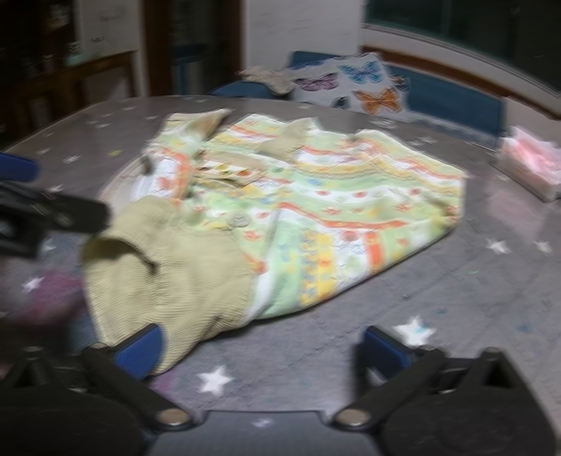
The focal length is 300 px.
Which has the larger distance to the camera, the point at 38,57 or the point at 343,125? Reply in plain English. The farther one is the point at 38,57.
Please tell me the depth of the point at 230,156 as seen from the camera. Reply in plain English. 0.345 meters from the camera.
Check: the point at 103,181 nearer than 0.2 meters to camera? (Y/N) N.
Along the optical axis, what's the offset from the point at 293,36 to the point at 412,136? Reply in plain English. Roughly -1.254 meters.
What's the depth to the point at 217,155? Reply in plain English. I'd say 0.348 meters.
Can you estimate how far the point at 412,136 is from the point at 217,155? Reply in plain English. Looks like 0.334 meters.
